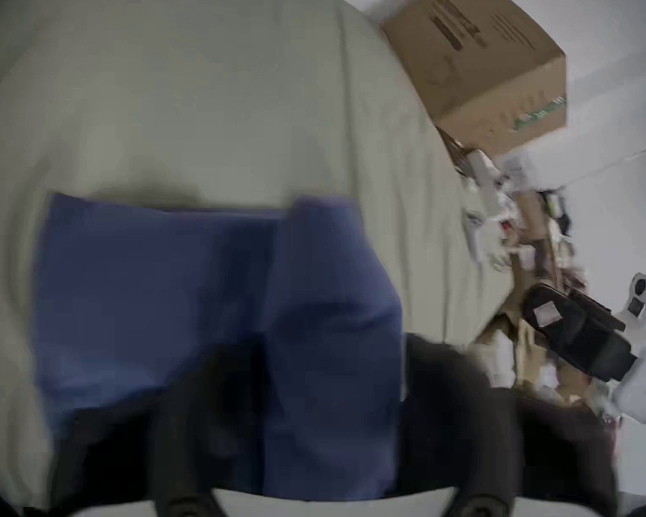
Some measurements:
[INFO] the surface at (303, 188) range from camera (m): 0.23
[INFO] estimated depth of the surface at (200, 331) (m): 0.13
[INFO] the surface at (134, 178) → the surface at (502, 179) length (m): 1.05
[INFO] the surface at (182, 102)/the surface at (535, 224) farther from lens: surface at (535, 224)
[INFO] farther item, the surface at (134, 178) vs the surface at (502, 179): surface at (502, 179)
